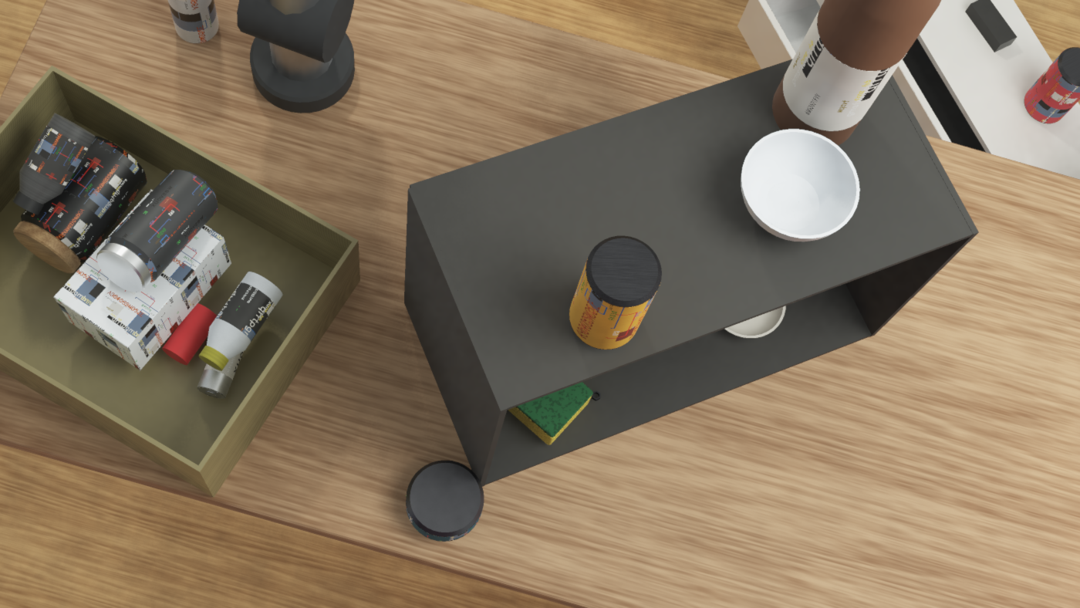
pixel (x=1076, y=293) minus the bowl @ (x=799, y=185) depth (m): 0.35
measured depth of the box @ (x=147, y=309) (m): 1.46
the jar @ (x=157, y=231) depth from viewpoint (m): 1.44
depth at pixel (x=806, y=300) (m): 1.65
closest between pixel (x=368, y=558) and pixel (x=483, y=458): pixel (x=483, y=458)
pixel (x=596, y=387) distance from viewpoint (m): 1.58
